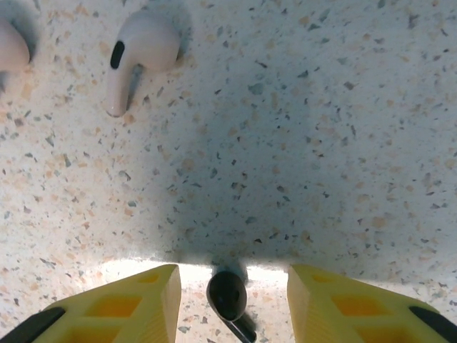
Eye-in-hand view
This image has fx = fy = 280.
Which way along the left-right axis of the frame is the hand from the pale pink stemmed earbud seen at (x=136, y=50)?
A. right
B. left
A. right
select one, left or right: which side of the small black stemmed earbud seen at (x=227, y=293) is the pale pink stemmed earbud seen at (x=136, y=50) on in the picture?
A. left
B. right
A. left
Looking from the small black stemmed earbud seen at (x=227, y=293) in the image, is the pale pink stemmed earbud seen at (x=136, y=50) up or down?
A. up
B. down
A. up
